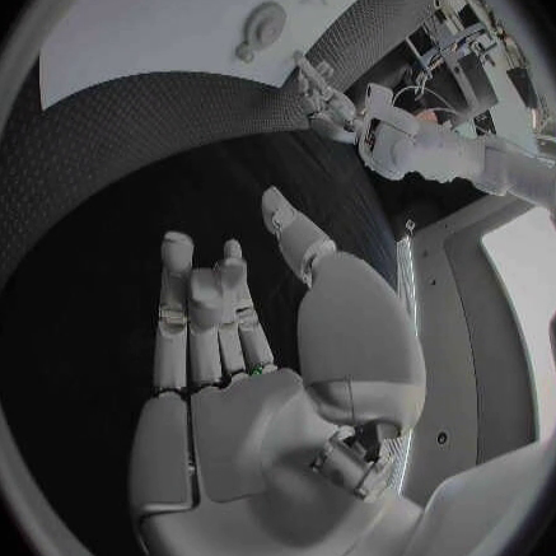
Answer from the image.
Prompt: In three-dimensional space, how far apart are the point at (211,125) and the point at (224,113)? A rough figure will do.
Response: 0.03 meters

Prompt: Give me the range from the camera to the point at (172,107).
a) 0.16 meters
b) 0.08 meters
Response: a

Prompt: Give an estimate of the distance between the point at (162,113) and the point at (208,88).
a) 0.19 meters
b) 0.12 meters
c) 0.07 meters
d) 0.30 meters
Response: c

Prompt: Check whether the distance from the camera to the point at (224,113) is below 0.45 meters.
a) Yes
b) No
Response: a

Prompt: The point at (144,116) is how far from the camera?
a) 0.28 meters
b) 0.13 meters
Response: b

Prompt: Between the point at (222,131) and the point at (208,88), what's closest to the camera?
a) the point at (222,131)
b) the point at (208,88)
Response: b

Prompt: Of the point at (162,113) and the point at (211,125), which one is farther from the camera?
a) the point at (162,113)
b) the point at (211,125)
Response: b

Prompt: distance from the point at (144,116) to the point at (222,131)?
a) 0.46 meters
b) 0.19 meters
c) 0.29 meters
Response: b

